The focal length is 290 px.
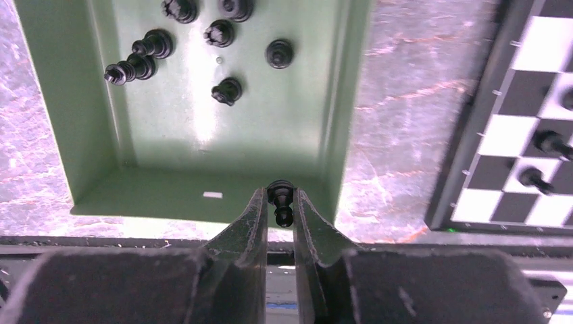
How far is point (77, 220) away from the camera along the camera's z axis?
0.28m

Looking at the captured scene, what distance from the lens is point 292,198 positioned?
5.35 inches

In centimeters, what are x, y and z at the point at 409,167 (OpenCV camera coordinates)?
(10.5, 0.4, 24.7)

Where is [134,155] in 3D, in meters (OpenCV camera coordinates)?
(-0.129, -0.006, 0.248)

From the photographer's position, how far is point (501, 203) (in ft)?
0.79

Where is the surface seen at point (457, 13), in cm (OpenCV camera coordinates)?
(11.5, -10.0, 19.3)

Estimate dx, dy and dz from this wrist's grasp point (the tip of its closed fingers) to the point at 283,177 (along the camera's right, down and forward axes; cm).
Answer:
(0.0, -0.5, 10.3)

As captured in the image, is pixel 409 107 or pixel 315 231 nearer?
pixel 315 231

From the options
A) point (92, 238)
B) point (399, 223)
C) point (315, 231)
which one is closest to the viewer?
point (315, 231)

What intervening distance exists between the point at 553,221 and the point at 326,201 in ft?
0.66

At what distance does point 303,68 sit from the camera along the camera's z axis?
212 mm

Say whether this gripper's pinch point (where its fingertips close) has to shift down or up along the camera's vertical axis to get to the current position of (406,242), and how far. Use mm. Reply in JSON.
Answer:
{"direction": "down", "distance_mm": 61}

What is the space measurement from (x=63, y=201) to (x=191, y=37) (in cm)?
20.4

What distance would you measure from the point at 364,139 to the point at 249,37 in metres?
0.12

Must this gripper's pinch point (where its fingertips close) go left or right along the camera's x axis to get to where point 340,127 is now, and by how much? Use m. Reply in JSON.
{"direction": "right", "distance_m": 0.041}

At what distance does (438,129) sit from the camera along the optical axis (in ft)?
0.76

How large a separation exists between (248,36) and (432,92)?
142mm

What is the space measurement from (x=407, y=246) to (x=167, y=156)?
0.794ft

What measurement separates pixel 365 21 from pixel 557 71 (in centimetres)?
14.6

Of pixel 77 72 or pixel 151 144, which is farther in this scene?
pixel 151 144

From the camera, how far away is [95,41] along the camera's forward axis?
20.3 centimetres

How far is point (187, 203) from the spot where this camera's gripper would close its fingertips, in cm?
9.4

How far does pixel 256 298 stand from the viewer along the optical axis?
6.9 centimetres

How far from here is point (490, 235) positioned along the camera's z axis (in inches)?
10.86

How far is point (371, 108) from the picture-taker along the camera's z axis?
0.23 meters

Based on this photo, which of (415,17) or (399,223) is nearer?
(415,17)

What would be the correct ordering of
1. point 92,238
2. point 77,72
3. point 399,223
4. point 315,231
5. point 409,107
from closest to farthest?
1. point 315,231
2. point 77,72
3. point 409,107
4. point 399,223
5. point 92,238
